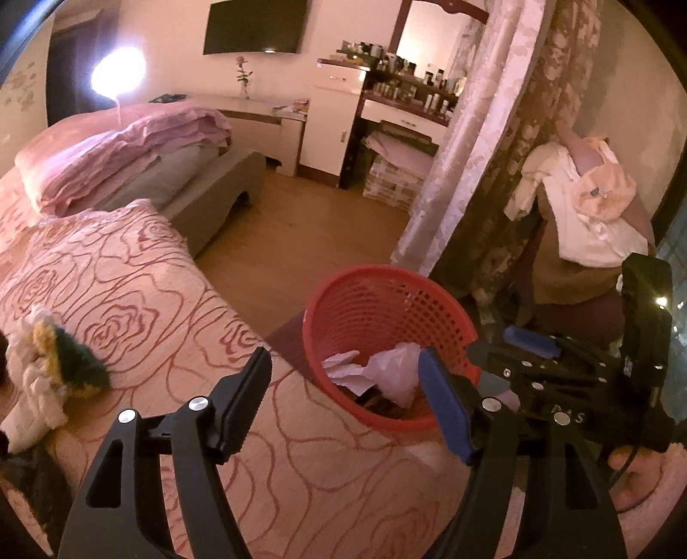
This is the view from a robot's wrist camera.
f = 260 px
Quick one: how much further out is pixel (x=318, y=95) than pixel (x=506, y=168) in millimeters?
552 millimeters
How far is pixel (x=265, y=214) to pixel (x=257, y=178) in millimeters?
193 millimeters
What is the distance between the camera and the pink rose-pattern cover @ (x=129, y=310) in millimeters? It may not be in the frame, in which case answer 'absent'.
168 millimeters
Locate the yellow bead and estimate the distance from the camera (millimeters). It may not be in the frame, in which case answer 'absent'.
absent
